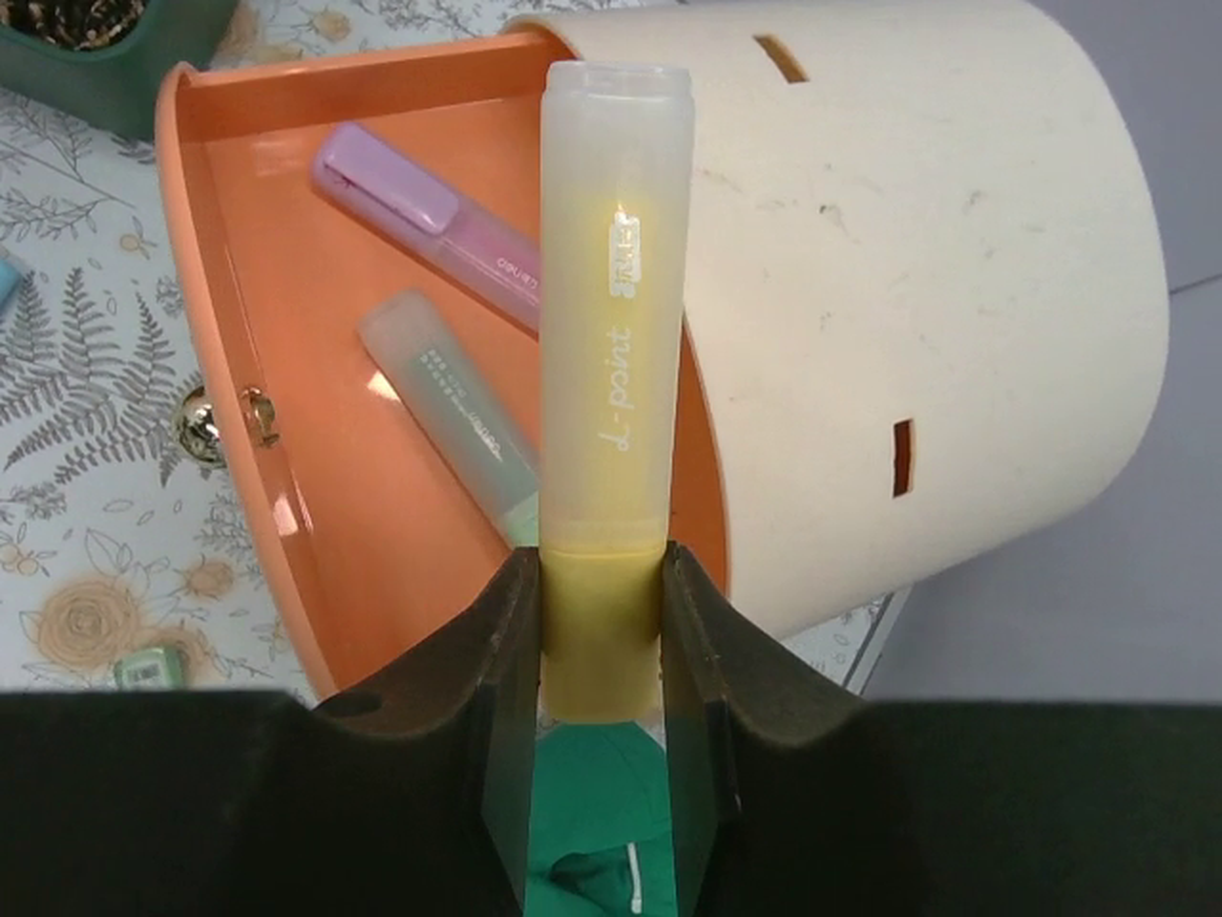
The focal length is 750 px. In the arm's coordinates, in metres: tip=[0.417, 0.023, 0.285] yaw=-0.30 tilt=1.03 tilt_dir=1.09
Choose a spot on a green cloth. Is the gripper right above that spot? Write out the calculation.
Green cloth: at (600, 797)
Where the gripper would land: (604, 563)
Error right in the image ≈ 0.056 m
Error up in the image ≈ -0.107 m
Image right, in the arm's axes = (cos(yaw), sin(yaw)) = (cos(-0.30), sin(-0.30)) = (0.955, -0.296)
Image up, in the arm's axes = (-sin(yaw), cos(yaw)) = (0.296, 0.955)
Move = error right × image right + error up × image up = 0.056 × (0.955, -0.296) + (-0.107) × (0.296, 0.955) = (0.022, -0.119) m
Target = tip + move = (0.417, 0.023) + (0.022, -0.119) = (0.439, -0.096) m
Distance to move = √(0.022² + (-0.119)²) = 0.121 m
Lined up (within 0.02 m)? 0.121 ≥ 0.02, so no
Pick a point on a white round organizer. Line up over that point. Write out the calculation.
White round organizer: at (927, 285)
Where the gripper would land: (604, 563)
Error right in the image ≈ 0.093 m
Error up in the image ≈ 0.073 m
Image right, in the arm's axes = (cos(yaw), sin(yaw)) = (cos(-0.30), sin(-0.30)) = (0.955, -0.296)
Image up, in the arm's axes = (-sin(yaw), cos(yaw)) = (0.296, 0.955)
Move = error right × image right + error up × image up = 0.093 × (0.955, -0.296) + 0.073 × (0.296, 0.955) = (0.110, 0.042) m
Target = tip + move = (0.417, 0.023) + (0.110, 0.042) = (0.527, 0.065) m
Distance to move = √(0.110² + 0.042²) = 0.118 m
Lined up before moving (within 0.02 m)? 0.118 ≥ 0.02, so no
